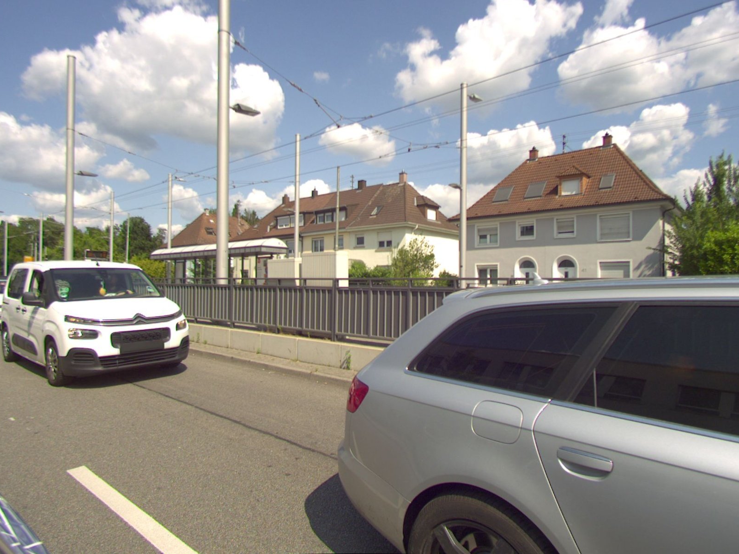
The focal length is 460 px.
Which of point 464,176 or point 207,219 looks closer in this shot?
point 464,176

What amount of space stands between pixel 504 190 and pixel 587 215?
711 cm

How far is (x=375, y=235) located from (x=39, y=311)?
34.4 metres

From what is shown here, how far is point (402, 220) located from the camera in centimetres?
3855

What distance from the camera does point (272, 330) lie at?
821 centimetres

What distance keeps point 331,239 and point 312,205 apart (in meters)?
8.57

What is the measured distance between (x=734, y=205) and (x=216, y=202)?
24.7 metres

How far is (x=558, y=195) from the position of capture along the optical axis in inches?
1235

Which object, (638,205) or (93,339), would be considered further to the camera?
(638,205)

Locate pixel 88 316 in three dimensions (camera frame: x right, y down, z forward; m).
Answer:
(-3.79, 0.52, 6.13)

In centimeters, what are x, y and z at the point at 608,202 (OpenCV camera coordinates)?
(1433, -431, 2790)

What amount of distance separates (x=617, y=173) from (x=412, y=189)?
60.8 feet

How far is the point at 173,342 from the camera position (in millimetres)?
6856

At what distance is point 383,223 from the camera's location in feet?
129

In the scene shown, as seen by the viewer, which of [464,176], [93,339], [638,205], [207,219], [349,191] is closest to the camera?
[93,339]

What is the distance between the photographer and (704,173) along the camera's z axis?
25.0 m

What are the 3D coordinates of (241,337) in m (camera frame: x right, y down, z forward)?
(-2.35, 1.07, 8.40)

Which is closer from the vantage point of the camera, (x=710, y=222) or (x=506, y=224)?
(x=710, y=222)

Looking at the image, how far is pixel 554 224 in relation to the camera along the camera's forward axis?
100ft

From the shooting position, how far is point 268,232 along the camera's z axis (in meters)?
51.3

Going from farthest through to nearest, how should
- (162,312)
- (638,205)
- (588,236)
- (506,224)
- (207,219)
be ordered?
(207,219)
(506,224)
(588,236)
(638,205)
(162,312)

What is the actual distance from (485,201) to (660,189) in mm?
11116

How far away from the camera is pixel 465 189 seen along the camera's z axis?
17692mm
